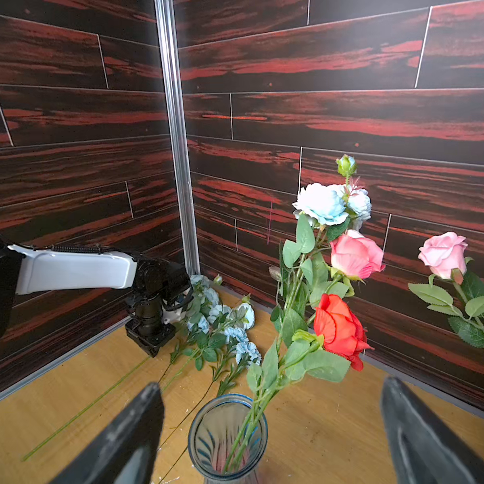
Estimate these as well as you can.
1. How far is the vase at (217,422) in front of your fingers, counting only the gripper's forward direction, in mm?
~172 mm.
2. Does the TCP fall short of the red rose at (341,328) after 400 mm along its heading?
No.
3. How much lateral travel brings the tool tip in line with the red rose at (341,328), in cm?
8.2 cm to the right.
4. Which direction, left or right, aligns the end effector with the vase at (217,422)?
Left.
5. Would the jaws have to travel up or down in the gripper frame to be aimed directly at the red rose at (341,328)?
Down.
